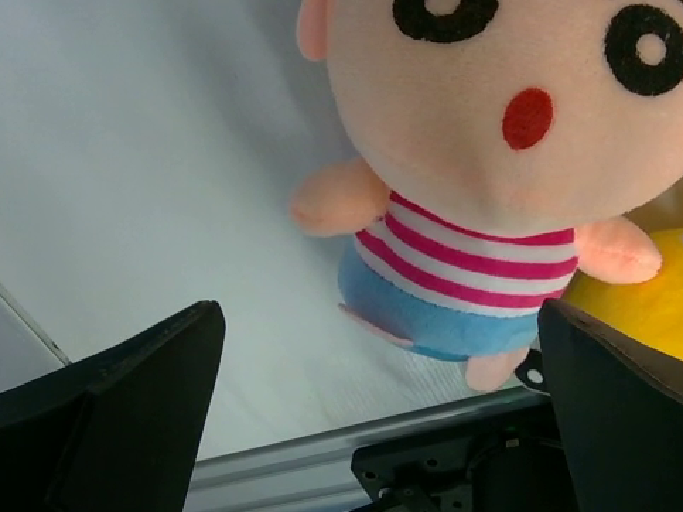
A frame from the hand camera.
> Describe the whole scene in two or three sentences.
A plush doll with a pale pink face, a striped top and blue bottoms lies on a white surface, with something yellow partly visible at the right. Two dark gripper fingers reach in from the lower corners. A metal rail and some black hardware run along the bottom of the view.
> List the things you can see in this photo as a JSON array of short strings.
["plush doll", "yellow object", "white surface", "metal rail", "black bracket-like hardware", "dark gripper fingers"]
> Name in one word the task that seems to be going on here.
Grasping
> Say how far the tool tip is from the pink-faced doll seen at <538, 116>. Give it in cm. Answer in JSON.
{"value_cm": 6.5}
